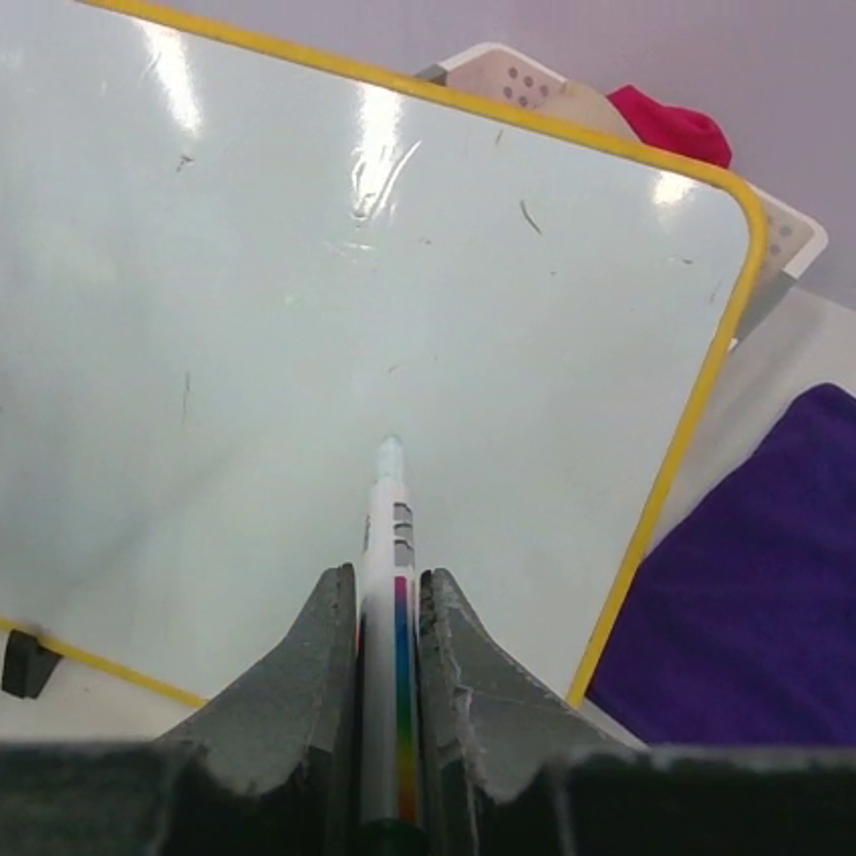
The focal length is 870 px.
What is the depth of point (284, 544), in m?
0.363
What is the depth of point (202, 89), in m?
0.315
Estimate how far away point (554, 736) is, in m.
0.079
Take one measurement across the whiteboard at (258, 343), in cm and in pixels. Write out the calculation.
Actual size ≈ 27.4 cm
Edges: (160, 687), (340, 62)
Size in the image = √((340 − 160)² + (687 − 62)²) = 650 px
